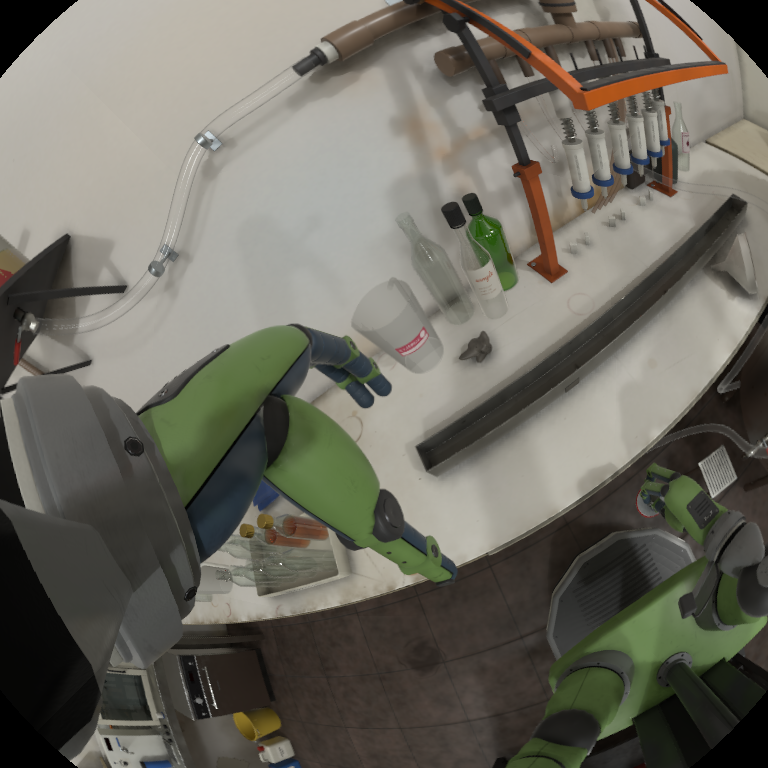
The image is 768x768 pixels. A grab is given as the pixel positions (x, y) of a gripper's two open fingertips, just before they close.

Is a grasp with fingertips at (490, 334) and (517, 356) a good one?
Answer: No

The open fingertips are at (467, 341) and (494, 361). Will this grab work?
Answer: Yes

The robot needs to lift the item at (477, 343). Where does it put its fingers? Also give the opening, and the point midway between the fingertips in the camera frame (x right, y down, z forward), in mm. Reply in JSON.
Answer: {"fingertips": [[461, 364], [491, 339]], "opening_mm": 90, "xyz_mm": [205, -71, 630]}

